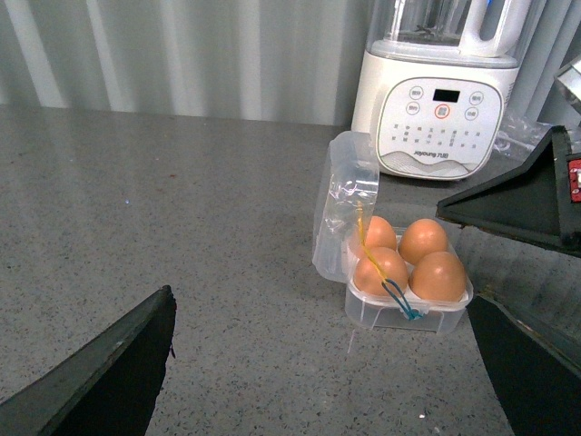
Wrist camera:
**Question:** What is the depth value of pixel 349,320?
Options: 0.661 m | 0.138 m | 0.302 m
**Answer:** 0.302 m

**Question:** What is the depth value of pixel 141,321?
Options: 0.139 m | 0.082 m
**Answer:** 0.082 m

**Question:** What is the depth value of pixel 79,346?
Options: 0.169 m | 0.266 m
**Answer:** 0.266 m

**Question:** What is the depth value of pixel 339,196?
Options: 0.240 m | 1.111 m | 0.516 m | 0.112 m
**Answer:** 0.240 m

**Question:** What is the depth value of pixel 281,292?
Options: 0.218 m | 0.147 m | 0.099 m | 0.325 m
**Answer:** 0.325 m

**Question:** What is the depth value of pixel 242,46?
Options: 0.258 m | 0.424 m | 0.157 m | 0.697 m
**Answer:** 0.697 m

